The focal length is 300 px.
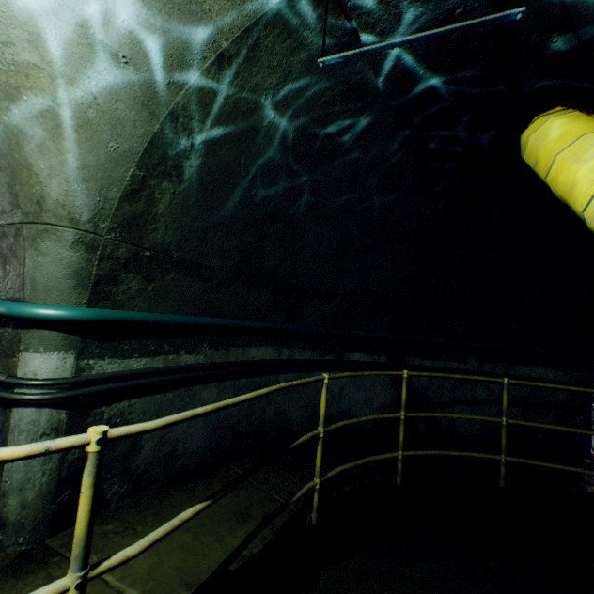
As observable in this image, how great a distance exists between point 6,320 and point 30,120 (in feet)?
4.64

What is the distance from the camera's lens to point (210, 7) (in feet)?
6.04

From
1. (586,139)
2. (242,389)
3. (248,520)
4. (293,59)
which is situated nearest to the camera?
(586,139)

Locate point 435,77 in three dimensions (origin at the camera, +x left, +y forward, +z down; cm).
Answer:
(-110, 238, -174)

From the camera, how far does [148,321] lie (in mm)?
2660

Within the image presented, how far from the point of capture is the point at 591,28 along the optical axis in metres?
1.89

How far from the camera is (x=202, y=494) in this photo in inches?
114

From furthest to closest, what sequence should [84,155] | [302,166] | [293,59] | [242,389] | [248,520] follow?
[242,389]
[302,166]
[248,520]
[293,59]
[84,155]

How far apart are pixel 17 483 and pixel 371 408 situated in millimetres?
4537

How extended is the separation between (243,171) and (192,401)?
252cm

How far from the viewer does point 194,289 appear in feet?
10.6

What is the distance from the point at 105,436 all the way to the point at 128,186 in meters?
1.90

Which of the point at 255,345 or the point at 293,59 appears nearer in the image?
the point at 293,59

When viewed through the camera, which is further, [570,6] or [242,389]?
[242,389]

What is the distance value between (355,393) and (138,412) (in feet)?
11.3

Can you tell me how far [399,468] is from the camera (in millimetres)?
3609

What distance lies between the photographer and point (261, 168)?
10.2ft

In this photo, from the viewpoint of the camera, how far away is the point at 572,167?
171cm

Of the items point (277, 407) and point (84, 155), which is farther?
point (277, 407)

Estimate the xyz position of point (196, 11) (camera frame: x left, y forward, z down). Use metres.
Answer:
(0.61, 1.83, -1.74)

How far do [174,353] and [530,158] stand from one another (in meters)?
3.49

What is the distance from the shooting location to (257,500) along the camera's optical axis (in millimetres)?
2872

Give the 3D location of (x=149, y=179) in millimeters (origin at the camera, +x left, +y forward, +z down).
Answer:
(1180, 2416, -945)
